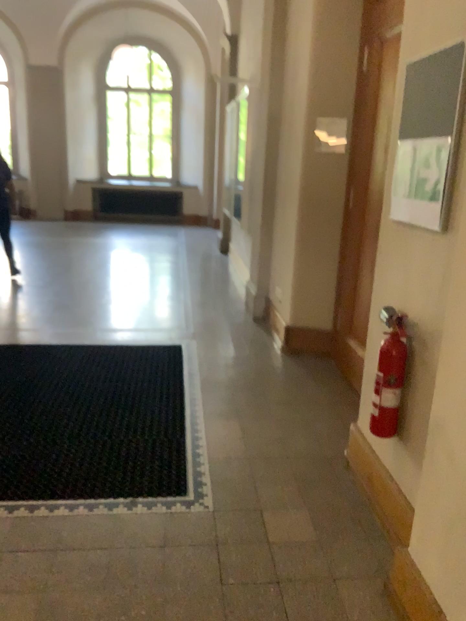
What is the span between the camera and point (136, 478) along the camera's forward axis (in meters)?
2.37

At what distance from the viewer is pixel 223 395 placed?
327 centimetres

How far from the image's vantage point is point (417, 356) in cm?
191

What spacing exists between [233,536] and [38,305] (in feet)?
11.7

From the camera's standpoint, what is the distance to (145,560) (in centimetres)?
189

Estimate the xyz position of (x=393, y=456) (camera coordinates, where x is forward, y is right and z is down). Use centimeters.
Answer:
(206, 64, 60)

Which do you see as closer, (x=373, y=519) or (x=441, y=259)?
(x=441, y=259)

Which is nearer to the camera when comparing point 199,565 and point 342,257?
point 199,565

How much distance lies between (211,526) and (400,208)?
147cm

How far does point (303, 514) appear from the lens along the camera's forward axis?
2178 millimetres

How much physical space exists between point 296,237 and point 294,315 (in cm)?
60

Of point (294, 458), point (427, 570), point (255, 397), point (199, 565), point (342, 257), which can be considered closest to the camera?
point (427, 570)

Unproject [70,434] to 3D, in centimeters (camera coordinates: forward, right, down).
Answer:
(273, -85, 68)

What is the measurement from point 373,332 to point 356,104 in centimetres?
207

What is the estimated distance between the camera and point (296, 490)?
234 centimetres

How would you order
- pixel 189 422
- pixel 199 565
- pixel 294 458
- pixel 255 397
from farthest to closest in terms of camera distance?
pixel 255 397, pixel 189 422, pixel 294 458, pixel 199 565

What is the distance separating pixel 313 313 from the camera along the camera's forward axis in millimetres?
4016

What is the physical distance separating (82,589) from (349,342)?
2380 mm

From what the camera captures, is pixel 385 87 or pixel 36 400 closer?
pixel 385 87

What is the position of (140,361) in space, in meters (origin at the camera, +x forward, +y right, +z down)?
(3.75, -0.66, 0.42)

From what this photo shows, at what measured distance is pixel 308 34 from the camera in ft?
11.6

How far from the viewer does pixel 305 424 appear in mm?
2949

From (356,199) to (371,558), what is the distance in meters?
2.35
